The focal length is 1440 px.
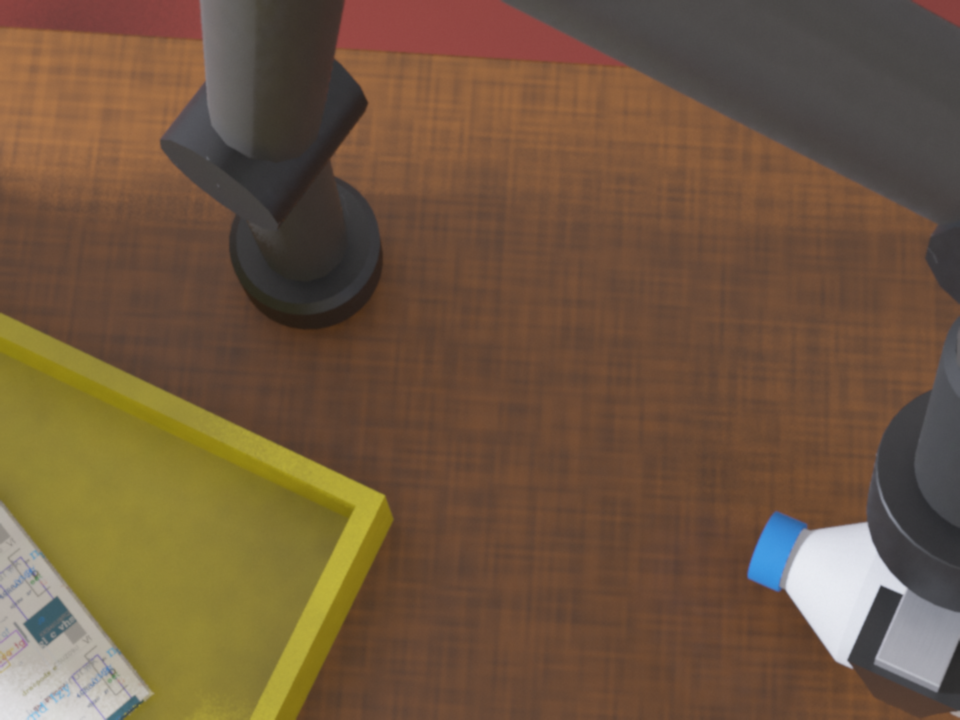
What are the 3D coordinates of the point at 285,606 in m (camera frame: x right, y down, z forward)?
(-0.088, 0.111, 0.651)

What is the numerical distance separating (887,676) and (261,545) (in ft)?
0.98

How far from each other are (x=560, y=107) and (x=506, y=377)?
0.14 meters

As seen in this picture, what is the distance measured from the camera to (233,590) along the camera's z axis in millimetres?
653

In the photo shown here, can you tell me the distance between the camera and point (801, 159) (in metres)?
0.71

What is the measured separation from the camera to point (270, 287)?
0.65m

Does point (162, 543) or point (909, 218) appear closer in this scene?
point (162, 543)

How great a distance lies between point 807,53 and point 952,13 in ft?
4.71

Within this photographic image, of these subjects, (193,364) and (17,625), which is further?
(193,364)

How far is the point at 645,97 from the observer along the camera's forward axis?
0.72 m

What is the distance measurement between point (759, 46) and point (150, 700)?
45.2 centimetres

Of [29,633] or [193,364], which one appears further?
[193,364]

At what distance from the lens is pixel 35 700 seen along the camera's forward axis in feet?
2.07

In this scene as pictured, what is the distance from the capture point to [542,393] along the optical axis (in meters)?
0.68

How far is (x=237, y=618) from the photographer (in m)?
0.65

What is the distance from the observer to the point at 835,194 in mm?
705

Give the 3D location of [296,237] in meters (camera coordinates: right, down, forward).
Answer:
(-0.076, -0.051, 0.596)

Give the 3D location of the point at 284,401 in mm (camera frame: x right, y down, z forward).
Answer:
(-92, 20, 677)

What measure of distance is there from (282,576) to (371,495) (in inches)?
3.49

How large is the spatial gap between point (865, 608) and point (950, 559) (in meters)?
0.11

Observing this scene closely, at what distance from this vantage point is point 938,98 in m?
0.31
